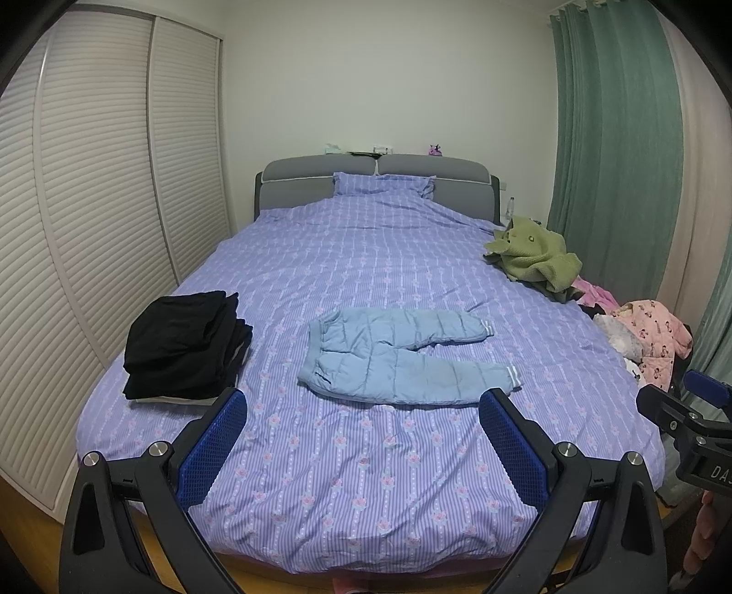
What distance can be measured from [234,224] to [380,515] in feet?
8.671

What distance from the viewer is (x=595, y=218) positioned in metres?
1.376

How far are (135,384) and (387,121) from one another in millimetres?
2274

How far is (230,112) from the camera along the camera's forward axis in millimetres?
1769

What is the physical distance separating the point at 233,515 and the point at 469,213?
204.6cm

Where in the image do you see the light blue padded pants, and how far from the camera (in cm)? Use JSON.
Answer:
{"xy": [403, 361], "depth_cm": 63.7}

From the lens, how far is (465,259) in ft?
3.910

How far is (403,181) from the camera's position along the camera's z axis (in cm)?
177.6

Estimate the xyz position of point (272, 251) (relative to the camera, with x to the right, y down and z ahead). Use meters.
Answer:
(-0.422, -0.273, 1.233)

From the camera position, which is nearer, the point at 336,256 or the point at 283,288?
the point at 283,288

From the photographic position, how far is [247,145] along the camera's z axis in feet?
6.439

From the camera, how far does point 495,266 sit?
1.148 metres

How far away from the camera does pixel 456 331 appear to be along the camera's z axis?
0.731m

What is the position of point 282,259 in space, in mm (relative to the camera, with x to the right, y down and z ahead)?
(-350, -220, 1159)

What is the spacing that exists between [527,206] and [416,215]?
1342 mm

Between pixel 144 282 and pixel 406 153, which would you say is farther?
pixel 406 153

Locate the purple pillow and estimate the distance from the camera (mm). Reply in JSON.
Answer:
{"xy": [382, 183], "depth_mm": 1780}

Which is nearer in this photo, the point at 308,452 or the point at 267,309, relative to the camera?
the point at 308,452

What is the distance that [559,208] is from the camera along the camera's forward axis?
1.794 metres
